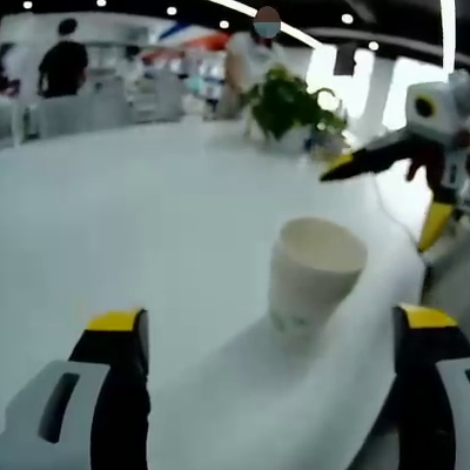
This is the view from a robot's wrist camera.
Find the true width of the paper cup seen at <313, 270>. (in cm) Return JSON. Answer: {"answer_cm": 6.4}
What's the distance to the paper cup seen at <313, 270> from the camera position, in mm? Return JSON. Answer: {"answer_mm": 163}
